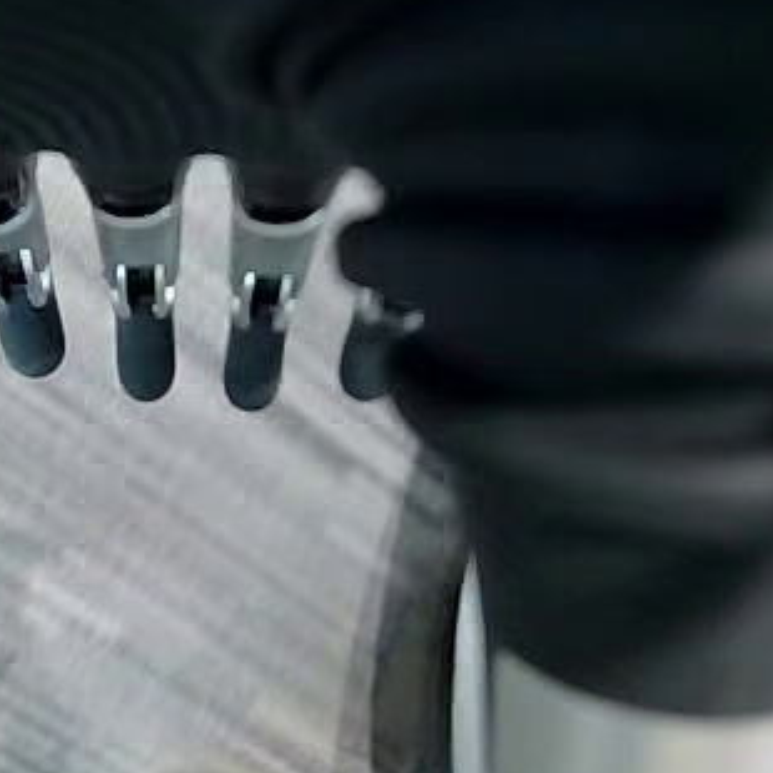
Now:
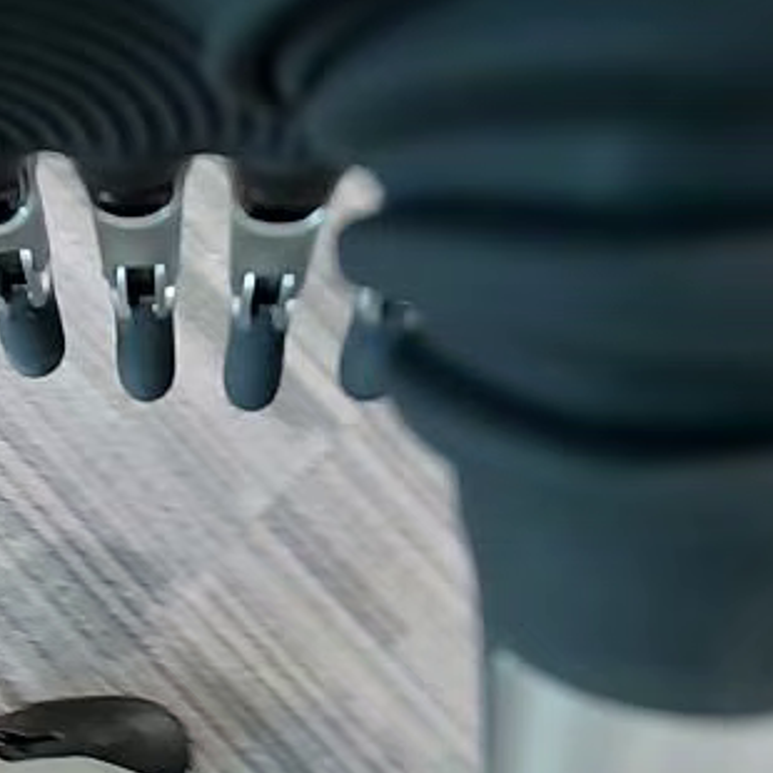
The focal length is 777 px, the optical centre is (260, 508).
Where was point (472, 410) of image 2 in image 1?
on the gripper
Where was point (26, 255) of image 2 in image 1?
on the gripper
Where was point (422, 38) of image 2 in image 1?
on the gripper
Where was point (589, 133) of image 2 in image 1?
on the gripper
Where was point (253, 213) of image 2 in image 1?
on the gripper
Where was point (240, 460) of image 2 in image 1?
out of view
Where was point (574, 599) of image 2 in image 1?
on the gripper
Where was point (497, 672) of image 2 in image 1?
on the gripper
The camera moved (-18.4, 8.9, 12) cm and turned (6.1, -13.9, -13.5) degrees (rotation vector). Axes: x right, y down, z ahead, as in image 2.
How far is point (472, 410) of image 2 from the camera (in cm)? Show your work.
Same point in image 1: it moves with the camera, so can't triangulate
Estimated depth: about 6.0 cm
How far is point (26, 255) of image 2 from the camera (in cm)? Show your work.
Same point in image 1: it moves with the camera, so can't triangulate
Estimated depth: about 16.1 cm
